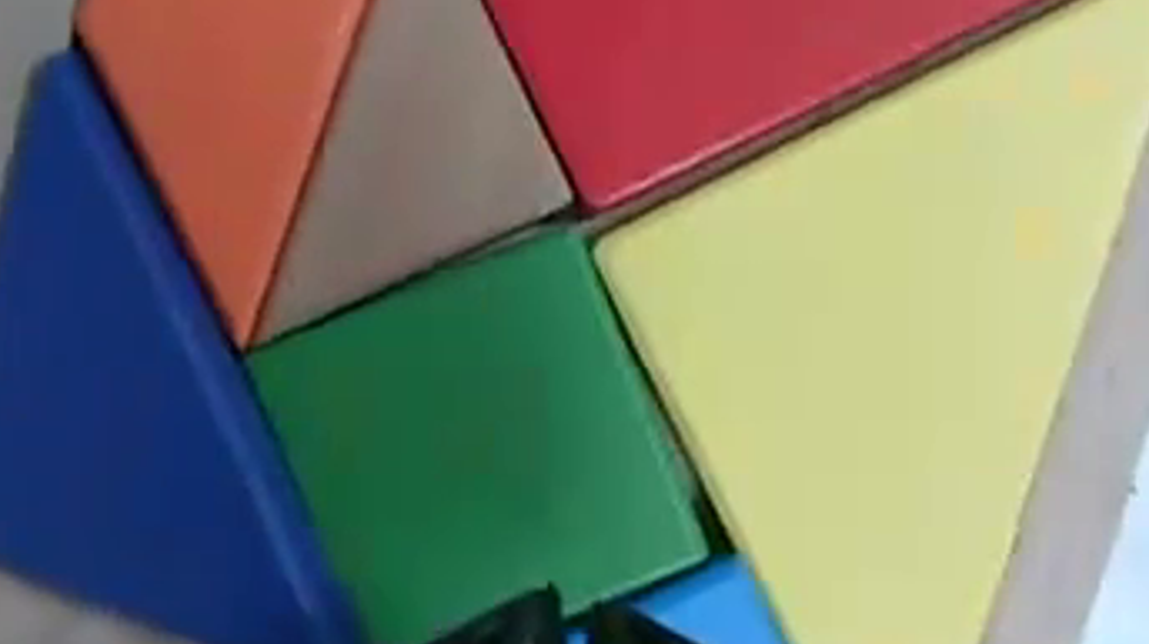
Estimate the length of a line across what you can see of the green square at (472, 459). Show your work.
Real size ~ 3.4 cm
Edge pixels: (314, 529), (647, 382)
Apparent size = sqrt((647 - 314)**2 + (529 - 382)**2) = 364 px
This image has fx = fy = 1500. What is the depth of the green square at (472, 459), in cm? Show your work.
Depth = focal length * real size / apparent size = 1500 * 3.4 / 364 = 14.0 cm
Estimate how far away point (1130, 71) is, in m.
0.144
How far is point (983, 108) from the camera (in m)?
0.143
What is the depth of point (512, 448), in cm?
14.2
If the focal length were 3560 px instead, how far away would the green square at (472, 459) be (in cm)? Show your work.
Depth = focal length * real size / apparent size = 3560 * 3.4 / 364 = 33.3 cm
